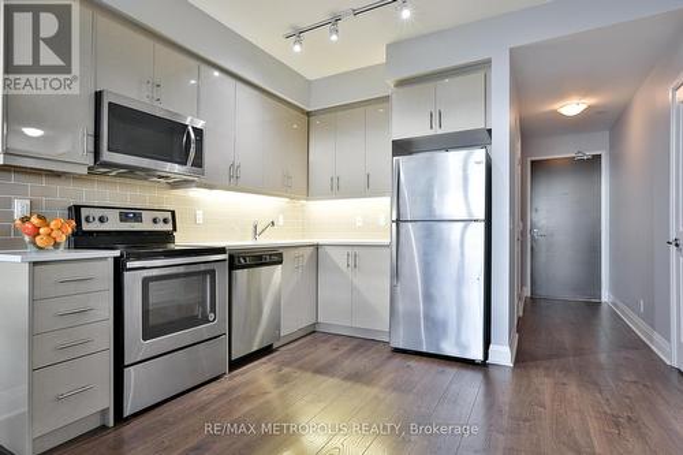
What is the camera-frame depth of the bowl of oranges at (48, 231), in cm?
192.0
